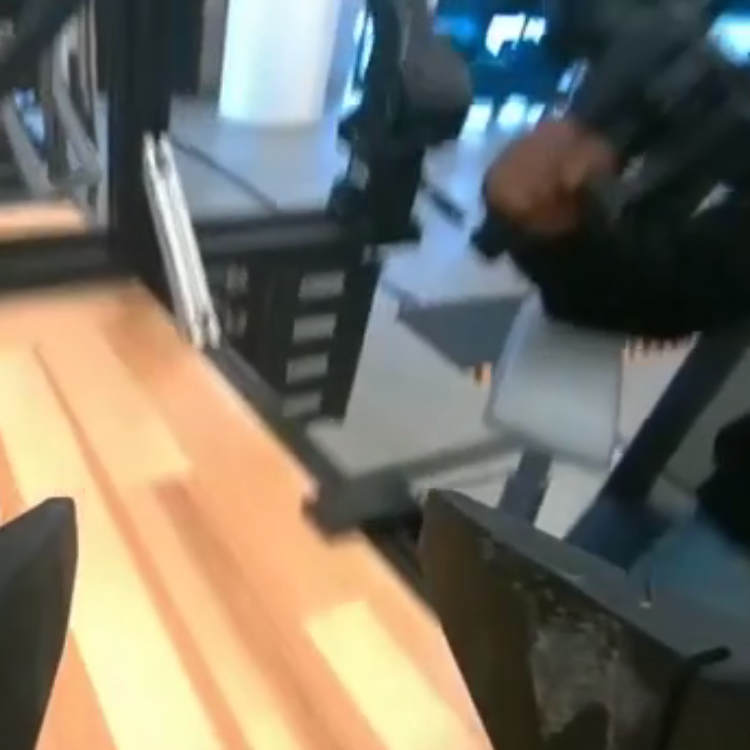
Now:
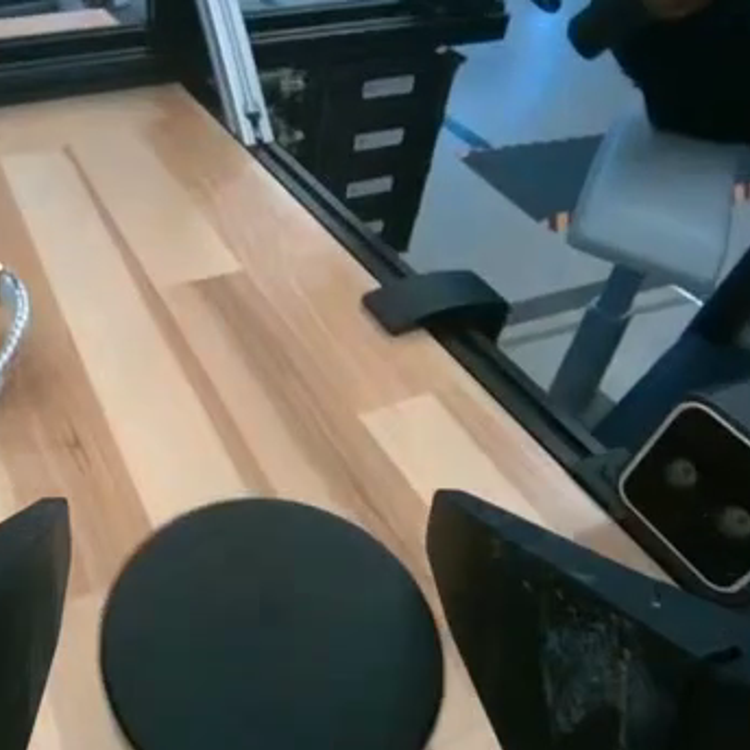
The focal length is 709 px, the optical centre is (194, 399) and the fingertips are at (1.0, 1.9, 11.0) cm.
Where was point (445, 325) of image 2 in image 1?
[376, 525]
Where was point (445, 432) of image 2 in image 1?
[378, 639]
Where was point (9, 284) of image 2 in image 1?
out of view
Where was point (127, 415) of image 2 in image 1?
[95, 641]
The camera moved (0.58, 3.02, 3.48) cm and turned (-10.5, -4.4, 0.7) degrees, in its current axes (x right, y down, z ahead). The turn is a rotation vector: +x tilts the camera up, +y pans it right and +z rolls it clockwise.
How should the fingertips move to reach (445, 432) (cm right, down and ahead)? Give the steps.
Same point in image 1: (378, 639)
Lens distortion: small
Without the rotation = (378, 639) rotated by (10.5, 4.4, -0.7) degrees = (430, 502)
Disparity in y = 502 − 432 = 70 px
Pixels from centre = 502 − 399 = 103 px
Depth = (focal length × move down − pixels from centre × move ahead) / disparity = (709 × 3.02 − 103 × 3.48) / 70 = (2141.18 − 358.44) / 70 = 1782.74 / 70 = 25.5 cm
Right of the camera = (x − centre x) × depth / focal length = (445 − 194) × 25.5 / 709 = 9.0 cm
Down from the camera = (y − centre y) × depth / focal length = (432 − 399) × 25.5 / 709 = 1.2 cm
From the fingertips = (right, down, depth) − fingertips = (9.0, 1.2, 25.5) − (1.0, 1.9, 11.0) = (8.0, -0.7, 14.5) cm
Between the fingers? no
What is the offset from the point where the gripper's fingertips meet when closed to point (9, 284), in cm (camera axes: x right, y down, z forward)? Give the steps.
Same point in image 1: out of view, so can't triangulate
Depth by eye ≈ 27.5 cm
Right of the camera = (x − centre x) × depth / focal length = (9 − 194) × 27.5 / 709 = -7.2 cm
Down from the camera = (y − centre y) × depth / focal length = (284 − 399) × 27.5 / 709 = -4.5 cm
From the fingertips = (right, down, depth) − fingertips = (-7.2, -4.5, 27.5) − (1.0, 1.9, 11.0) = (-8.2, -6.4, 16.5) cm
Between the fingers? no
